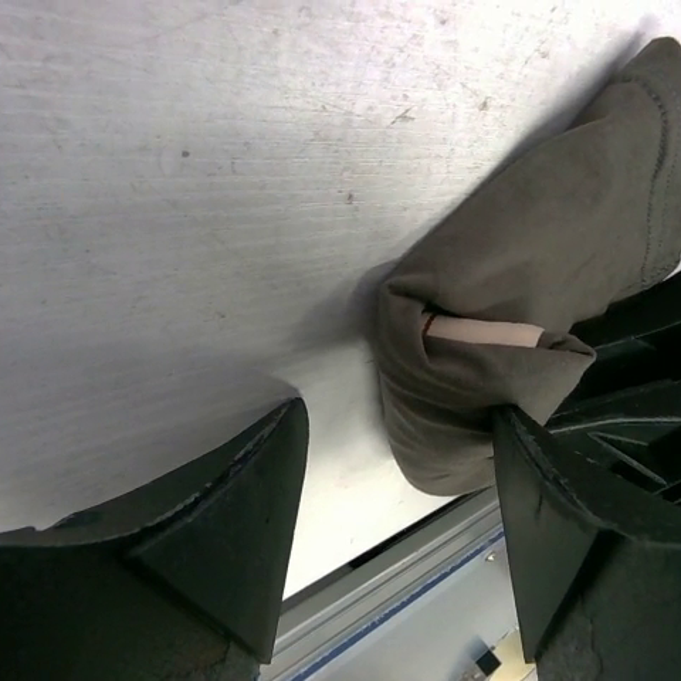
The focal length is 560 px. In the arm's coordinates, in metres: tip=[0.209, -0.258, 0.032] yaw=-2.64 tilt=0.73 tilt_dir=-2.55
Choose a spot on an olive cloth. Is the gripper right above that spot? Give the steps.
Olive cloth: pixel (583, 223)
Going straight down, the gripper lands at: (375, 384)
Offset right in the image ≈ 0.071 m
Offset up in the image ≈ 0.026 m
Image right, in the arm's axes = (cos(yaw), sin(yaw)) = (cos(-2.64), sin(-2.64)) = (-0.877, -0.481)
Image up, in the arm's axes = (-sin(yaw), cos(yaw)) = (0.481, -0.877)
Move = offset right × image right + offset up × image up = 0.071 × (-0.877, -0.481) + 0.026 × (0.481, -0.877) = (-0.050, -0.057) m
Target = tip + move = (0.209, -0.258) + (-0.050, -0.057) = (0.159, -0.315) m
Distance to move = √((-0.050)² + (-0.057)²) = 0.076 m
Lined up (within 0.02 m)? 0.076 ≥ 0.02, so no
